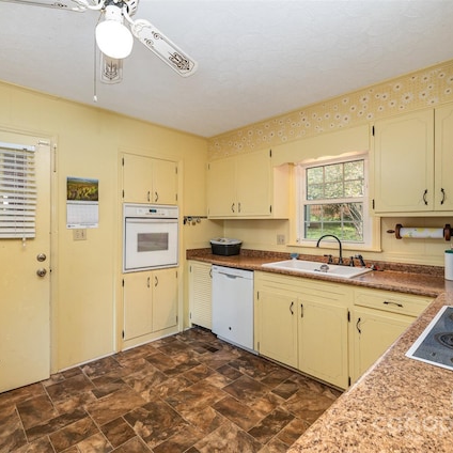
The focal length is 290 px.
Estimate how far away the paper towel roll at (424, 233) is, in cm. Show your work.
Edges: (399, 233), (443, 233)
Actual size ≈ 34.4 cm
Size in the image = 443 − 399 = 44 px
Depth = focal length × actual size / size in the image = 290 × 34.4 / 44 = 226.7 cm
